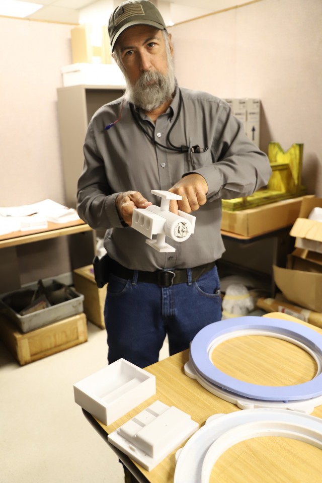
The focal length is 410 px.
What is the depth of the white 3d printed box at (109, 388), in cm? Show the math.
Edges: (85, 409), (145, 370)
Physical size ≈ 16.3 cm
Size in the image = √((145 − 85)² + (409 − 370)²) = 72 px
Depth = focal length × physical size ÷ size in the image = 410 × 16.3 ÷ 72 = 92.8 cm
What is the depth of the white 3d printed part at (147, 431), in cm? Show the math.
Edges: (126, 455), (180, 410)
Physical size ≈ 13.7 cm
Size in the image = √((180 − 126)² + (455 − 410)²) = 70 px
Depth = focal length × physical size ÷ size in the image = 410 × 13.7 ÷ 70 = 80.2 cm
